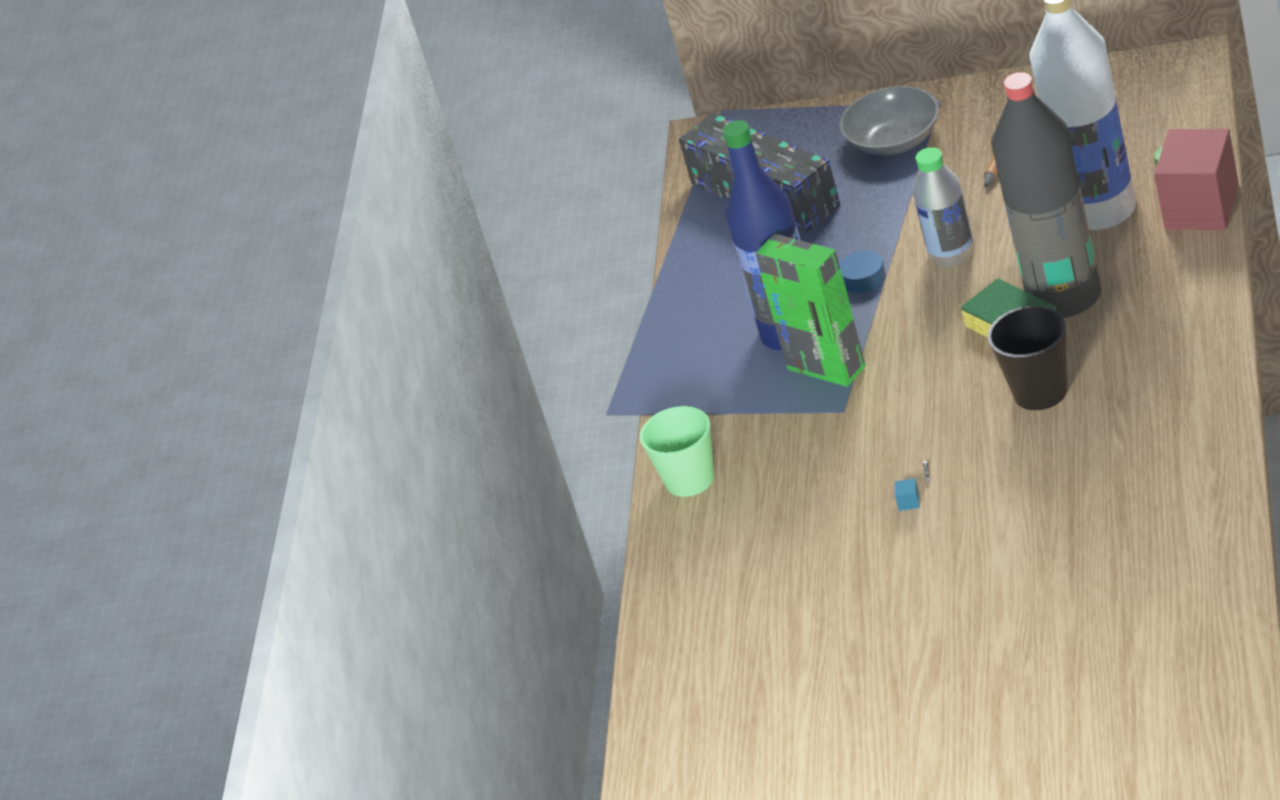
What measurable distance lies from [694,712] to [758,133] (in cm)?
92.6

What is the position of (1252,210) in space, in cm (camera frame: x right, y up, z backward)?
(83.3, 25.8, -520.0)

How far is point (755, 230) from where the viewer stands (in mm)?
4382

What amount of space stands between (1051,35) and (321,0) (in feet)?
8.92

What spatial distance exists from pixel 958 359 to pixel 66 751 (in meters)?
1.71

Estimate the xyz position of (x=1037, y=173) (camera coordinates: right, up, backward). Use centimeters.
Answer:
(44.6, 25.4, -429.0)

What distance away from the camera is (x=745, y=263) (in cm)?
442.6

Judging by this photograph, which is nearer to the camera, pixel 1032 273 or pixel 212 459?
pixel 1032 273

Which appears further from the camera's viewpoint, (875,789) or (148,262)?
(148,262)

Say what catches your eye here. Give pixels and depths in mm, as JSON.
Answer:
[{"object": "cube", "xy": [907, 494], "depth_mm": 4221}, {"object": "bottle", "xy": [1044, 201], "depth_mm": 4315}]

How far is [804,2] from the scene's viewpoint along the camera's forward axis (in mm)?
5026

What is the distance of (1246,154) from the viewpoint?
513.9 cm

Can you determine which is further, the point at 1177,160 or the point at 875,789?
the point at 1177,160

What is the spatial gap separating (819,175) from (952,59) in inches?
20.01

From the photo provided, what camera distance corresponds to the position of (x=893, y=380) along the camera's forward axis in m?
4.41

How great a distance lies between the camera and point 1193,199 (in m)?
4.46

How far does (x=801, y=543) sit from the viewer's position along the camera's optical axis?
4.24 meters

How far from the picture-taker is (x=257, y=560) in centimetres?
572.4
